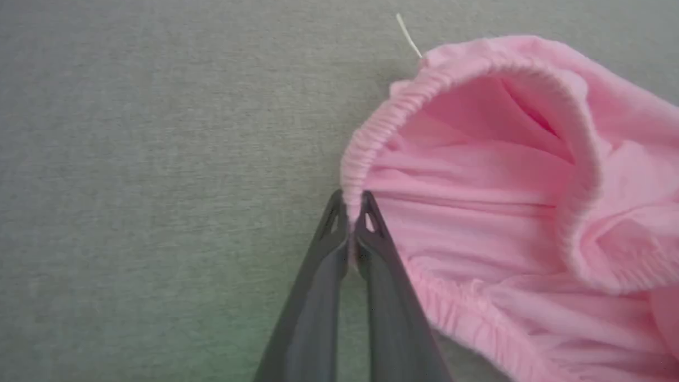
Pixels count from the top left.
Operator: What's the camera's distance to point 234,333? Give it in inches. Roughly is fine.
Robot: 4in
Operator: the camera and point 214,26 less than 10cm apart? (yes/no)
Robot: no
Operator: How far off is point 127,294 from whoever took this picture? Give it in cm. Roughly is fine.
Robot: 11cm
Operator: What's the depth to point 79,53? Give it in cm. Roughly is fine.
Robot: 15cm
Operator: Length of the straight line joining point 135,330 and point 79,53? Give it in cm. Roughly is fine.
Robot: 16cm
